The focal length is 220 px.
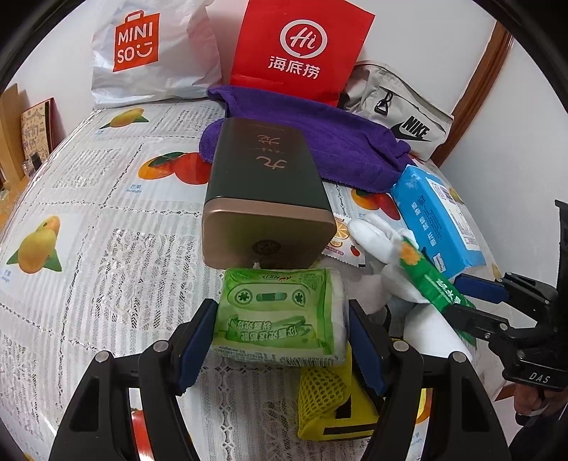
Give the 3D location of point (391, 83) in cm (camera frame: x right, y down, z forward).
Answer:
(24.3, -35.8, 33.0)

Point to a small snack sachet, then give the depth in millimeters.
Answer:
(344, 244), 201 millimeters

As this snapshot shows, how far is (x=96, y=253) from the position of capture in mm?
126

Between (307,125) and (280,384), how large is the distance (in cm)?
37.3

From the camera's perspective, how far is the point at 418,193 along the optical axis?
0.762ft

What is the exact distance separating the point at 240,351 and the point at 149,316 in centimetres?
6.9

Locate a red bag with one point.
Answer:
(301, 49)

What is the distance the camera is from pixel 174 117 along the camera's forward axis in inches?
10.12

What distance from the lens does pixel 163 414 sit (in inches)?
1.60

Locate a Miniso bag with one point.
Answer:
(142, 49)

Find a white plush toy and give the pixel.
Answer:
[390, 244]

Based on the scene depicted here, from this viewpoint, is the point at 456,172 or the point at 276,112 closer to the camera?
the point at 276,112

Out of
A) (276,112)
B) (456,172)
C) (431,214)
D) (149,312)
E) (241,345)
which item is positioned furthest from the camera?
(456,172)

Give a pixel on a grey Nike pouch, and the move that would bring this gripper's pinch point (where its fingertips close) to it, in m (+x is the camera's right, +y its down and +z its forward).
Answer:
(400, 109), offset (0.273, -0.344, 0.235)

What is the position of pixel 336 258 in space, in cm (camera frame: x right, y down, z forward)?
(5.0, 1.1, 18.9)

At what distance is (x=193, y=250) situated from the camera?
15.6 centimetres

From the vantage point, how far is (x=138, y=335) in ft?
0.357

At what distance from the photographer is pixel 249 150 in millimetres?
141

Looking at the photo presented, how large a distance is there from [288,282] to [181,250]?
9.1 centimetres

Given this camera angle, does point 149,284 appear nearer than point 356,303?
No

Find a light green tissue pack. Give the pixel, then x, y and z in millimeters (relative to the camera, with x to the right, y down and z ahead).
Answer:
(280,319), at (0, 34, 99)

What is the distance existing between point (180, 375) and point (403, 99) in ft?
1.863

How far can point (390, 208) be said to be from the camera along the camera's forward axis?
0.268m
